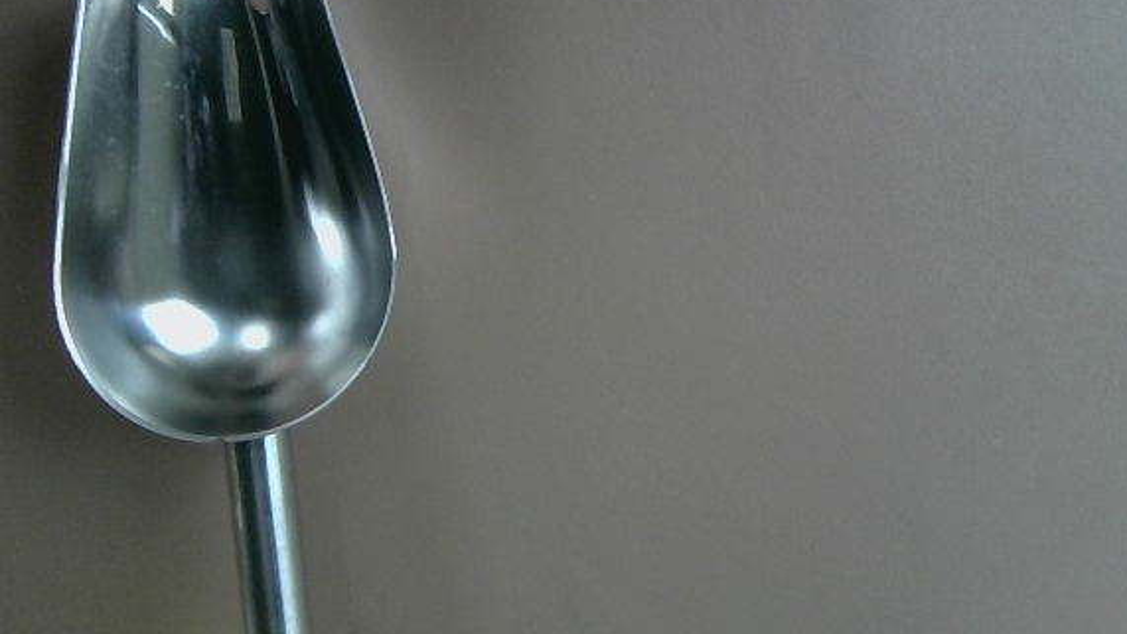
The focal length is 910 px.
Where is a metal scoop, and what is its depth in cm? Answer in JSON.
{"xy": [225, 263], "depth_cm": 27.9}
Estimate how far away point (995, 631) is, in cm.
34.7
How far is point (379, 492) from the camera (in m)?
0.32
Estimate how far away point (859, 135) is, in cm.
31.1
